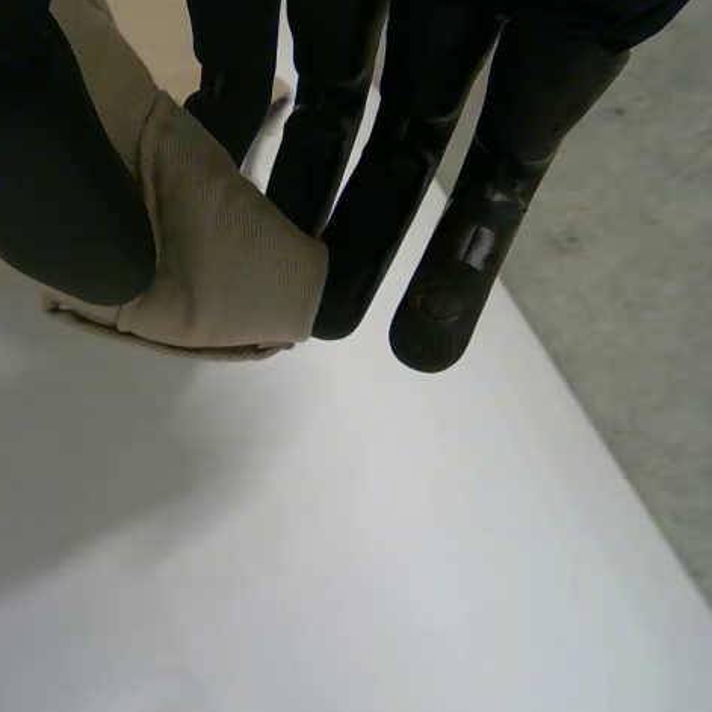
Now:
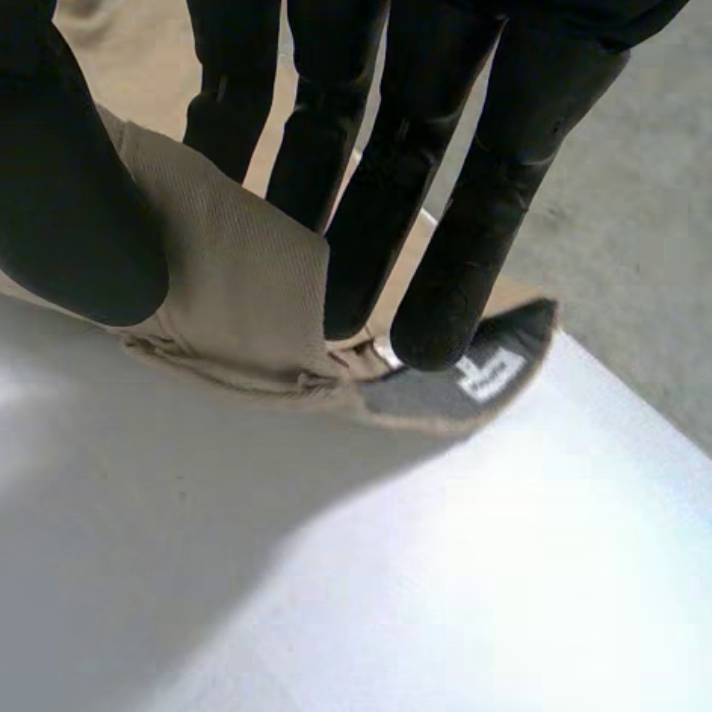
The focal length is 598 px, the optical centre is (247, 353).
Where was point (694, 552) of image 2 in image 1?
[580, 572]
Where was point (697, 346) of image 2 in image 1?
[661, 395]
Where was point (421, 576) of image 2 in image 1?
[309, 524]
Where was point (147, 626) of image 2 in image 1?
[57, 500]
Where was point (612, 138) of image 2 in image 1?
[644, 175]
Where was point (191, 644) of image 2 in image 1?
[89, 523]
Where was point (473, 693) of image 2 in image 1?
[320, 625]
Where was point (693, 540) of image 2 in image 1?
[584, 562]
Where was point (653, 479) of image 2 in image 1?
[571, 502]
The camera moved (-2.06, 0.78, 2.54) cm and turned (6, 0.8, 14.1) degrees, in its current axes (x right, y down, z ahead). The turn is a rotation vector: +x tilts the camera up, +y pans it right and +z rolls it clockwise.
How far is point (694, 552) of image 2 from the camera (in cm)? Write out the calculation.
In image 1: (580, 572)
Lens distortion: too large to triangulate
Depth by eye ≈ 35.9 cm
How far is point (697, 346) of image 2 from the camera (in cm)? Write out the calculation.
In image 1: (661, 395)
Lens distortion: too large to triangulate
Depth by eye ≈ 53.5 cm
